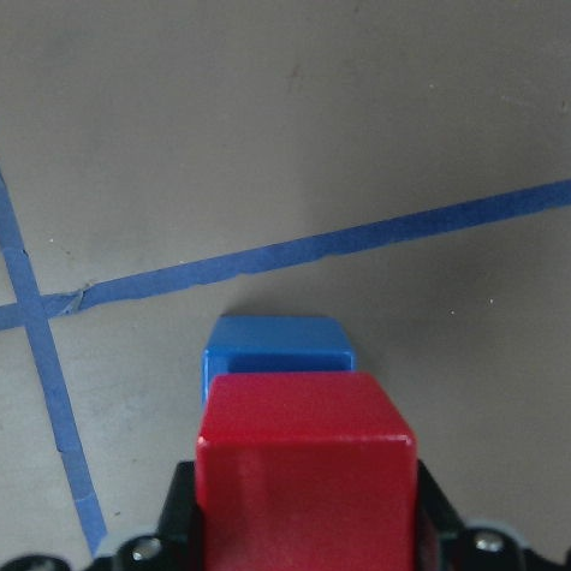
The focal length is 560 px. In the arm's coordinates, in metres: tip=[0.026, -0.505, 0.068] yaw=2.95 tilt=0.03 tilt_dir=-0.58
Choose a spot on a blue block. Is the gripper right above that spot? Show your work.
Blue block: at (245, 343)
Going straight down, the gripper lands at: (298, 489)
Error right in the picture ≈ -0.016 m
Error up in the picture ≈ 0.037 m
Picture right, in the arm's axes = (cos(yaw), sin(yaw)) = (cos(2.95), sin(2.95)) = (-0.982, 0.190)
Picture up, in the arm's axes = (-sin(yaw), cos(yaw)) = (-0.190, -0.982)
Move = error right × picture right + error up × picture up = -0.016 × (-0.982, 0.190) + 0.037 × (-0.190, -0.982) = (0.009, -0.039) m
New position = tip + move = (0.026, -0.505) + (0.009, -0.039) = (0.035, -0.544) m
Distance to move = √(0.009² + (-0.039)²) = 0.040 m
Lined up (within 0.02 m)? 0.040 ≥ 0.02, so no
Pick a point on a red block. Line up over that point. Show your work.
Red block: at (307, 462)
Going straight down, the gripper lands at: (298, 489)
Error right in the picture ≈ 0.001 m
Error up in the picture ≈ 0.021 m
Picture right, in the arm's axes = (cos(yaw), sin(yaw)) = (cos(2.95), sin(2.95)) = (-0.982, 0.190)
Picture up, in the arm's axes = (-sin(yaw), cos(yaw)) = (-0.190, -0.982)
Move = error right × picture right + error up × picture up = 0.001 × (-0.982, 0.190) + 0.021 × (-0.190, -0.982) = (-0.005, -0.020) m
New position = tip + move = (0.026, -0.505) + (-0.005, -0.020) = (0.021, -0.525) m
Distance to move = √((-0.005)² + (-0.020)²) = 0.021 m
Lined up already (within 0.02 m)? 0.021 ≥ 0.02, so no
